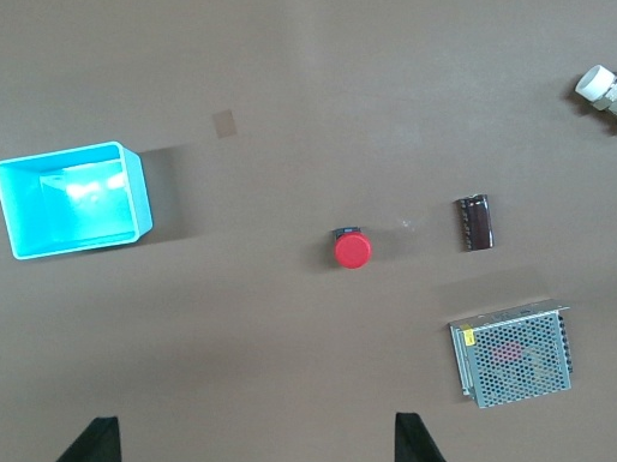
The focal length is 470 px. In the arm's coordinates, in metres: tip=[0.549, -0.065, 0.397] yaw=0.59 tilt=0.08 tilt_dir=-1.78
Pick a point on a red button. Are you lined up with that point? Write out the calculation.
Red button: at (352, 249)
Spot straight below the gripper: (299, 253)
Offset right in the image ~ 0.058 m
Offset up in the image ~ 0.015 m
Image right, in the arm's axes = (cos(yaw), sin(yaw)) = (cos(0.59), sin(0.59)) = (0.831, 0.556)
Image up, in the arm's axes = (-sin(yaw), cos(yaw)) = (-0.556, 0.831)
Move = offset right * image right + offset up * image up = 0.058 * (0.831, 0.556) + 0.015 * (-0.556, 0.831) = (0.040, 0.045) m
Goal = tip + move = (0.549, -0.065) + (0.040, 0.045) = (0.589, -0.020) m
Distance to move = sqrt(0.040**2 + 0.045**2) = 0.060 m
Lined up (within 0.02 m)? 0.060 >= 0.02, so no
